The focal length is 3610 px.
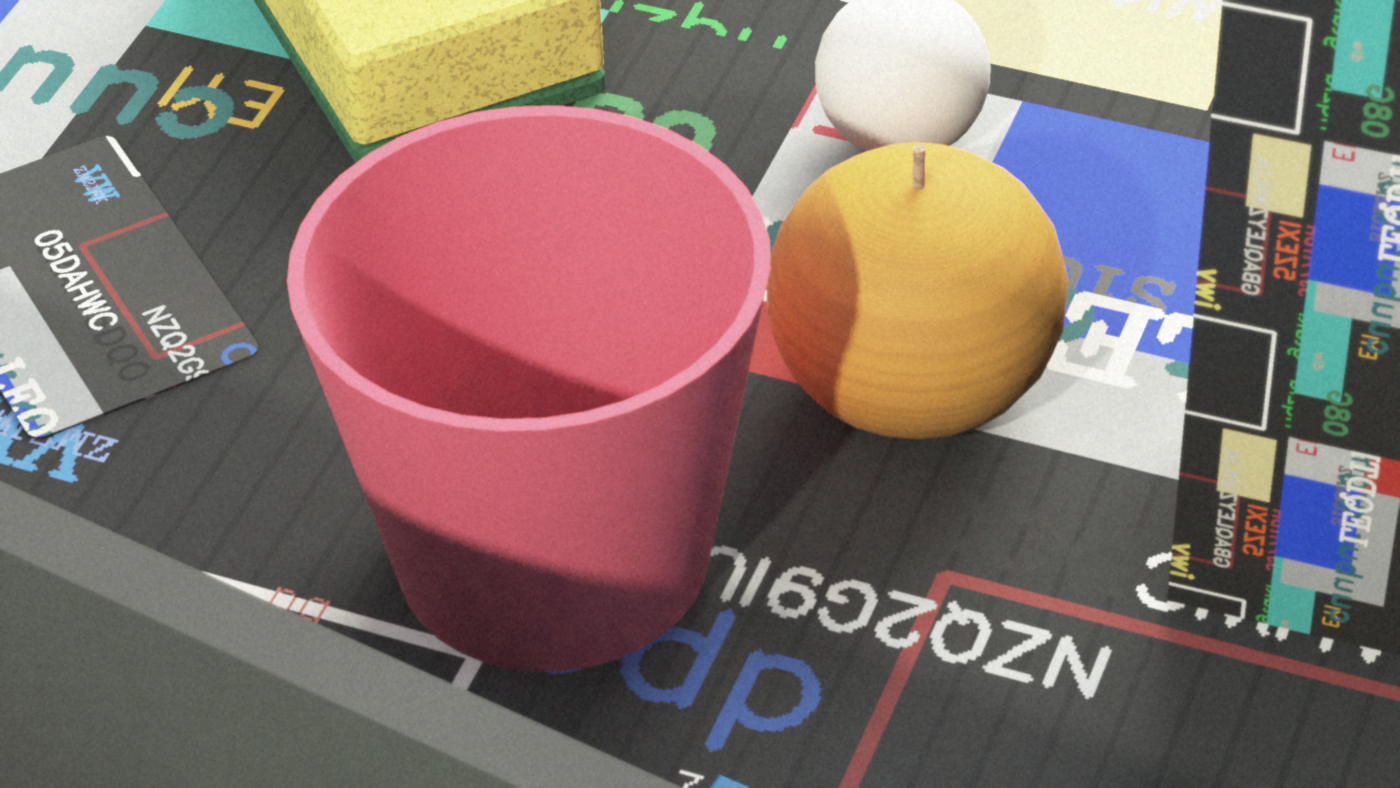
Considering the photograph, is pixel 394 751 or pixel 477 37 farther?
pixel 477 37

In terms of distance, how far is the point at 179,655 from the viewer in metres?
0.573

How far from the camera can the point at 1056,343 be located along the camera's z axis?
74.7 centimetres

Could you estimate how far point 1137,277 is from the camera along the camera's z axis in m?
0.798

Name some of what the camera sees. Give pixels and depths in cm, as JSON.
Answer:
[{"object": "cup", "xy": [530, 324], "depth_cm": 74.4}, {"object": "card", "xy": [100, 293], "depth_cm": 80.3}]

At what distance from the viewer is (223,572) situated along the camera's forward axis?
29.20 inches

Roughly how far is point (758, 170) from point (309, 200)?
0.103 meters

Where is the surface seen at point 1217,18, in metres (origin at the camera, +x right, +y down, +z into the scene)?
(0.124, -0.090, 0.862)

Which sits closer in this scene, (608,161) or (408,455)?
(408,455)

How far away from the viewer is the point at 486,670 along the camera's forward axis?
2.363ft

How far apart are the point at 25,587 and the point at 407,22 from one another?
26.3 centimetres

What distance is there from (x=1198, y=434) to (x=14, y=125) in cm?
30.7

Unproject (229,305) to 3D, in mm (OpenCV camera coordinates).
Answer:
(-104, -20, 798)

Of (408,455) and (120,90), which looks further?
(120,90)

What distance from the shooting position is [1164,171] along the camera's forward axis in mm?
823

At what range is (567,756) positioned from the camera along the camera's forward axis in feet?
1.797

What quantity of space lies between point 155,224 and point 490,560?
0.556ft

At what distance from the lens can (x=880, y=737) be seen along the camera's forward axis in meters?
0.705
